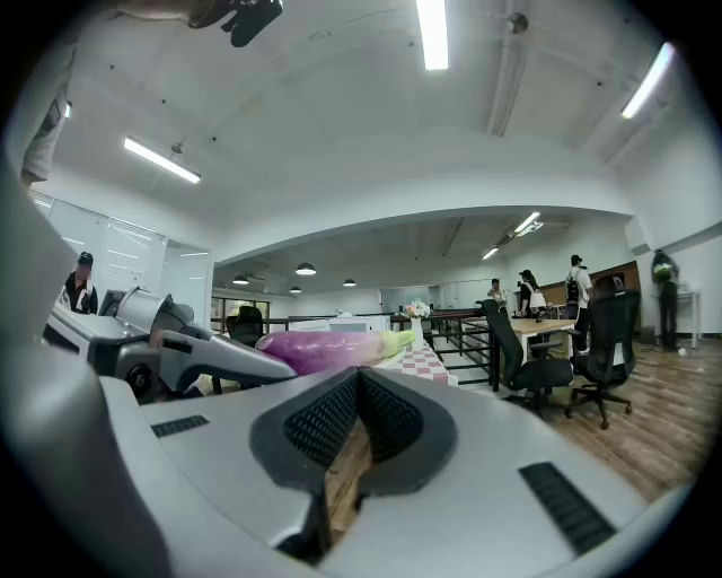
> Identify whichever of the eggplant at (328, 349) and pixel (293, 400) lies farther from the camera.
a: the eggplant at (328, 349)
b: pixel (293, 400)
a
> distance camera pixel (246, 312)
a: 158cm
b: 81cm
a
> For this image, determine the depth of pixel (459, 167).
a: 175cm
b: 86cm
a
> Please compute the straight-line distance between pixel (297, 201) and the eggplant at (328, 349).
a: 285cm
b: 136cm
a
> Estimate the distance that separates pixel (245, 320) and pixel (350, 145).
a: 164cm
b: 99cm
c: 271cm
c
> Is it pixel (297, 201) or pixel (245, 320) that's farther from the camera?
a: pixel (297, 201)
b: pixel (245, 320)
a
